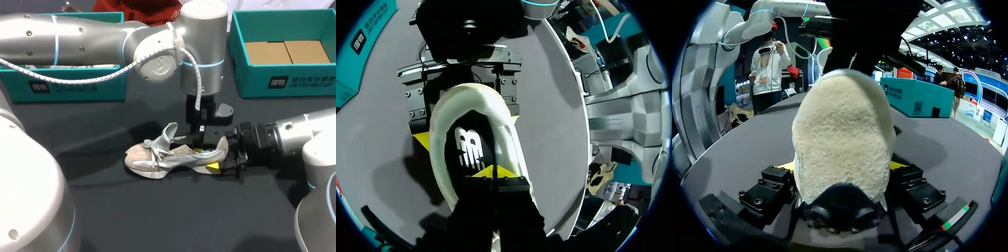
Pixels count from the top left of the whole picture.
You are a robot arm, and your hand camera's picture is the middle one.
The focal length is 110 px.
Q: Estimate how far from the lens the point at (579, 192) is.
A: 28.4 cm
Q: Based on this photo, what's the distance between the point at (573, 131) and the point at (412, 161)?
A: 36.4 cm
Q: Tell me if the black foam insole at (467, 149) is nearer to the camera than 20 cm. Yes or no?
A: yes
Q: Is the point at (534, 120) nearer the camera than the point at (412, 161) is? Yes or no?
A: no
Q: Estimate the real-world distance between the point at (579, 192) and the black foam insole at (467, 149).
A: 44.4 cm
Q: Along the viewing direction, how far away is the point at (436, 59)?
A: 7.8 cm
Q: How far away from the viewer does the point at (537, 184) sit?
A: 20.3 cm
